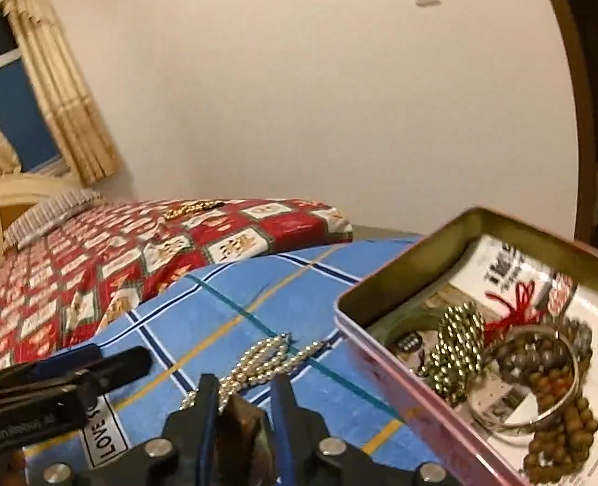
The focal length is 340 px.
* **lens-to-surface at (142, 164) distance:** 212.2 cm
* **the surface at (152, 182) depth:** 222.2 cm
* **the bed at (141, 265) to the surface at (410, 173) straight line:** 109.6 cm
